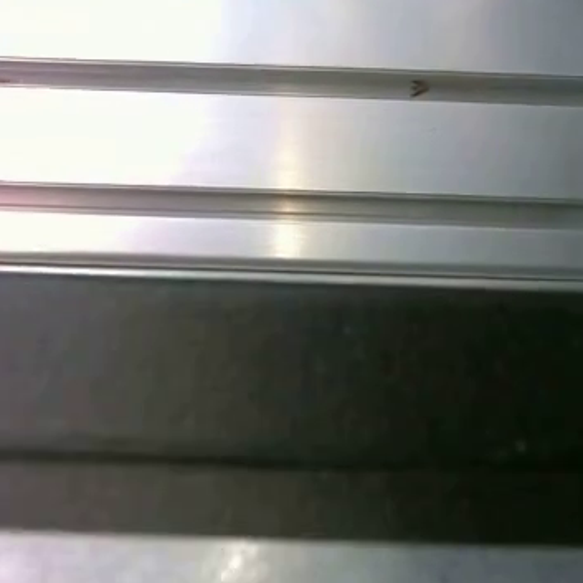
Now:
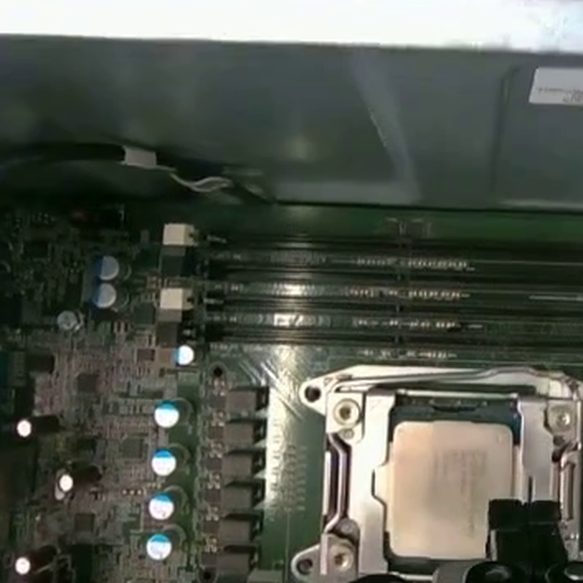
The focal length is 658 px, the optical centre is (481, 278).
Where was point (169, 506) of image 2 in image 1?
out of view
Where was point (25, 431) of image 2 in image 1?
out of view
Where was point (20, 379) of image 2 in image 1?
out of view
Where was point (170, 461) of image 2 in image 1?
out of view
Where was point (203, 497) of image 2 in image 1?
out of view
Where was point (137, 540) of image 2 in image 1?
out of view
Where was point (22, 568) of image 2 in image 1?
out of view
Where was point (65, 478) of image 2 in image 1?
out of view
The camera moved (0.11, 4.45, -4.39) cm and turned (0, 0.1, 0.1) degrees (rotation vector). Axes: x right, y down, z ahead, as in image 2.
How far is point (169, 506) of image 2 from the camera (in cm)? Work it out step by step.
Match in image 1: out of view, so can't triangulate
Depth: about 20.4 cm
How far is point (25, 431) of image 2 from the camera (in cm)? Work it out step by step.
Match in image 1: out of view, so can't triangulate
Depth: about 20.1 cm
